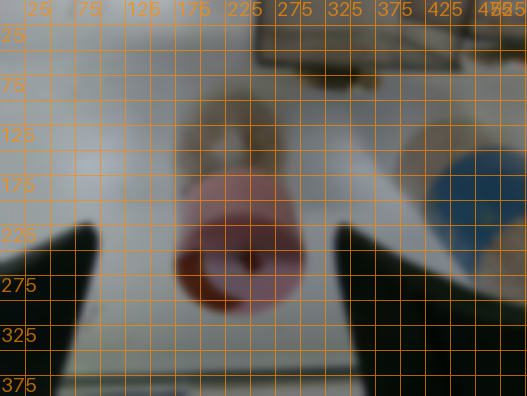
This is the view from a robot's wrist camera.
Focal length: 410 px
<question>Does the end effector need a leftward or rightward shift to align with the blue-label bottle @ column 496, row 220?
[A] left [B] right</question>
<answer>[B] right</answer>
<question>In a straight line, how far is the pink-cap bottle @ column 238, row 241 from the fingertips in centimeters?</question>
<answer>1.3 cm</answer>
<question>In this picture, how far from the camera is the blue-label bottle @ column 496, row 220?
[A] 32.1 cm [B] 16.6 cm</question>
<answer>[B] 16.6 cm</answer>
